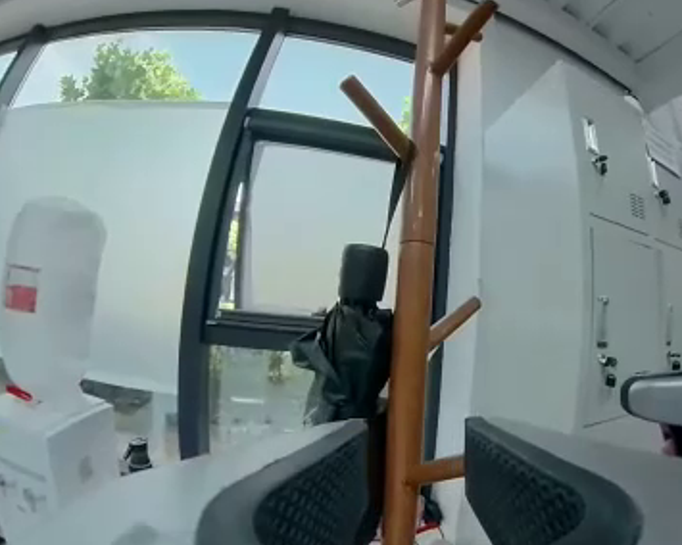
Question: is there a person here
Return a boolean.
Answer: False

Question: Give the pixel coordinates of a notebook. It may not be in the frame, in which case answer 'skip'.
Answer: skip

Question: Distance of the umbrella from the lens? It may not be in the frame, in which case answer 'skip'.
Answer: Around 22.1 cm.

